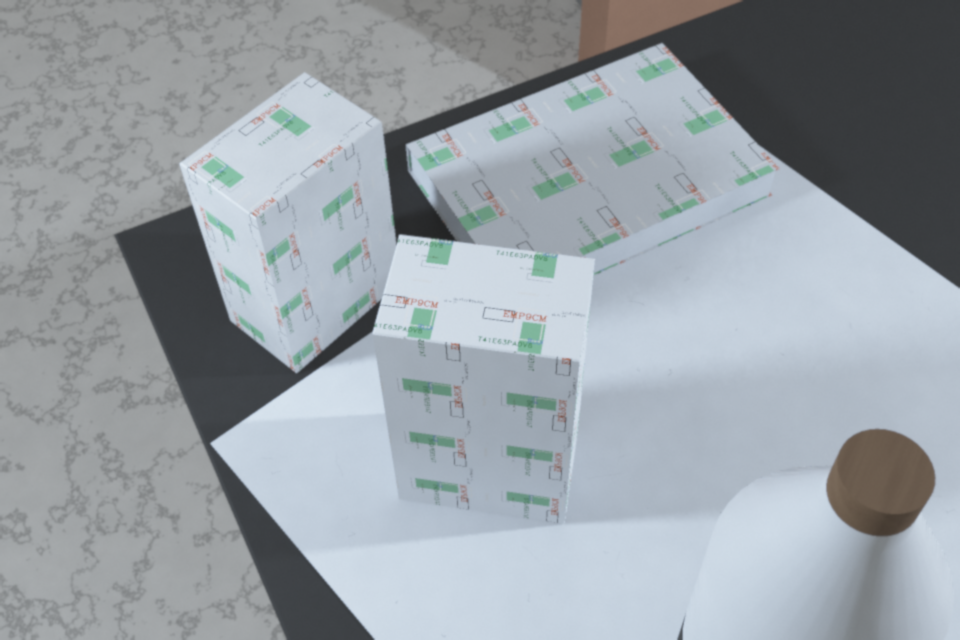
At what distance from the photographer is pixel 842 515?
37.3 centimetres

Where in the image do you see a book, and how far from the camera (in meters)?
(594, 165), 0.826 meters

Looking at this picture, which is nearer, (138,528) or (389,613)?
(389,613)

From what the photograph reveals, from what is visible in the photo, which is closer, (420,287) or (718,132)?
(420,287)

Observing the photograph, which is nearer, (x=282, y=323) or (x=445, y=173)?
(x=282, y=323)

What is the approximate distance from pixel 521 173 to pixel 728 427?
0.229 meters

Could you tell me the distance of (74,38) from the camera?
2369 millimetres

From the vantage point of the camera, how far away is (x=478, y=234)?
2.595 feet

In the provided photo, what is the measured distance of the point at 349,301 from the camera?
0.766 m

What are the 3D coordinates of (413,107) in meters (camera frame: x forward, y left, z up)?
(2.239, 0.126, 0.404)

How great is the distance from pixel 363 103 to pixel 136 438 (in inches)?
31.22

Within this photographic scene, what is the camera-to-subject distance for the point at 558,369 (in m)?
0.564

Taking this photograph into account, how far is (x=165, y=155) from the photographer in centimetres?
217.7

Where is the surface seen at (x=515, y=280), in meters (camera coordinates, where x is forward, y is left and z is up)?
(0.584, -0.018, 0.020)

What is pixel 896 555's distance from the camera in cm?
38.1

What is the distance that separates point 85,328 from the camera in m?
1.951

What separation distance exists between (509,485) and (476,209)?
0.217m

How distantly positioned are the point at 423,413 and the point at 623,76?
0.371 m
